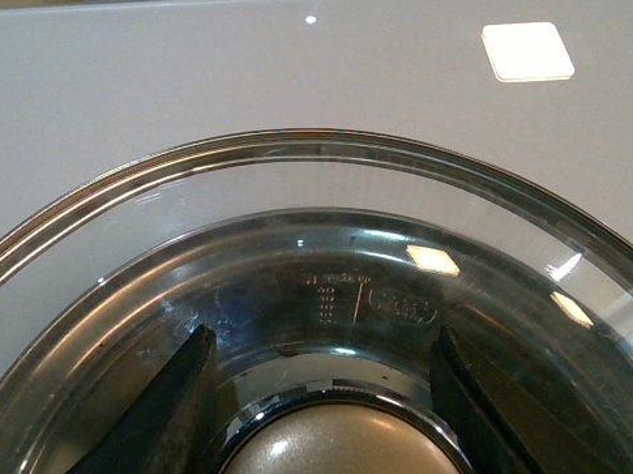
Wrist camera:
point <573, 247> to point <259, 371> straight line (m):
0.131
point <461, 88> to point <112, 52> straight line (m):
0.318
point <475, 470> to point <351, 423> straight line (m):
0.019
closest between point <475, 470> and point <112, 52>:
point <475, 470>
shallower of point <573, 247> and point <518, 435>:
point <518, 435>
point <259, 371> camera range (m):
0.090
